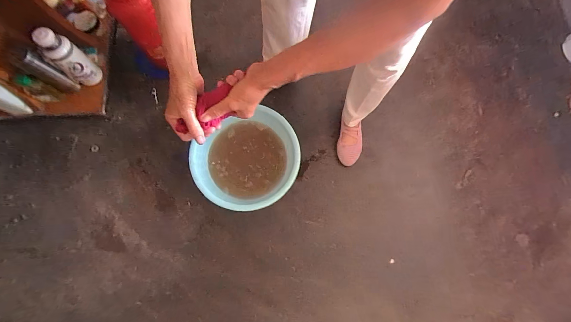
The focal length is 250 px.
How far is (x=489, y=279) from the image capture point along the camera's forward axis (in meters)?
0.860

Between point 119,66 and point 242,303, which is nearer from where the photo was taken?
point 242,303

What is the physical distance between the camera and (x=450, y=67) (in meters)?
1.058

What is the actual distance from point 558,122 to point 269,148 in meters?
1.141

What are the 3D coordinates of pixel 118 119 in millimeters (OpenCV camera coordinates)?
(-610, -151, 916)

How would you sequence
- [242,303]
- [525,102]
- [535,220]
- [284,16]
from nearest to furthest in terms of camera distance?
[284,16], [242,303], [535,220], [525,102]

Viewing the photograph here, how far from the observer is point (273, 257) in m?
0.882

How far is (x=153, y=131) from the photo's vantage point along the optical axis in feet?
3.288

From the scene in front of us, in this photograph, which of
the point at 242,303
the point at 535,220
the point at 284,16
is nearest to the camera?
the point at 284,16

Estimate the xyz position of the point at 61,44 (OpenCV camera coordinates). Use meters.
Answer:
(-0.656, -0.341, 0.733)

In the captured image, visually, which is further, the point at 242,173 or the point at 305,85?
the point at 305,85

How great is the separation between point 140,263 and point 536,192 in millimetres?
1432

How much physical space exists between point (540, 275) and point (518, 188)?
30.1 centimetres

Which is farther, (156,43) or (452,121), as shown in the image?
(452,121)

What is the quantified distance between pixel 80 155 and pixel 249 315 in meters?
0.796

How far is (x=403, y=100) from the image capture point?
101.0cm

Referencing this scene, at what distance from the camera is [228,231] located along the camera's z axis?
903 mm

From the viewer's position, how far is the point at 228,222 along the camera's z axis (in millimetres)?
908

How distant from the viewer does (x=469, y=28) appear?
43.54 inches

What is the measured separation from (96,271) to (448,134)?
136.1 centimetres

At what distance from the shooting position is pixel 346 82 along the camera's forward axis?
101.6cm

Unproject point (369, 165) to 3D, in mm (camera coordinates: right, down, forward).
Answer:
(328, 16, 976)

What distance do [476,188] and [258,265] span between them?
85.6cm
